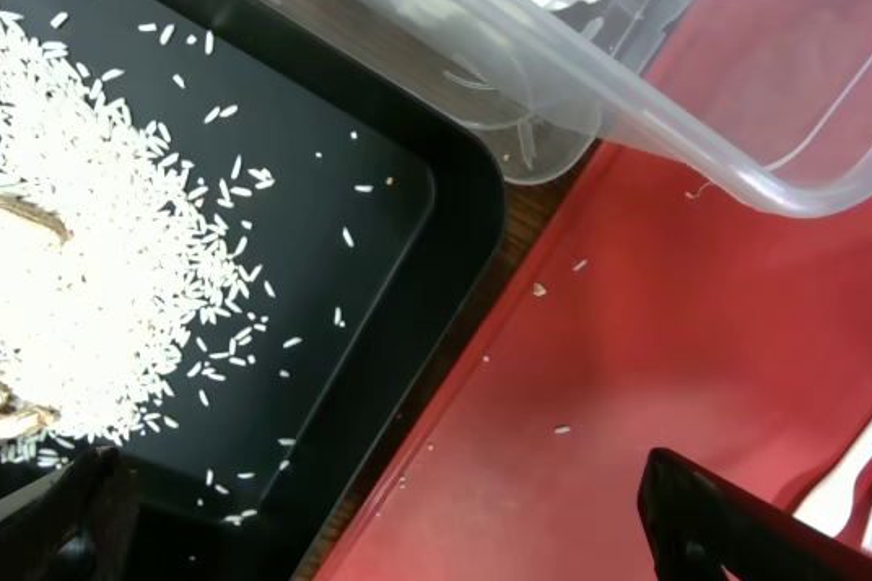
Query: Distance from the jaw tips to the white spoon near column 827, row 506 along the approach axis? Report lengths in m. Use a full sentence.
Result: Counting only the direction the gripper points, the white spoon near column 827, row 506 is ahead of the jaw tips by 0.117m.
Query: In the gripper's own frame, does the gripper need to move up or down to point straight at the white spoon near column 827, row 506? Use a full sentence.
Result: In the gripper's own frame, the vertical direction toward the white spoon near column 827, row 506 is down.
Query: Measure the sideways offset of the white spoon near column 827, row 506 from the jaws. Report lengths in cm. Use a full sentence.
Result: The arm's lateral step to align the jaws with the white spoon near column 827, row 506 is 22.0cm right.
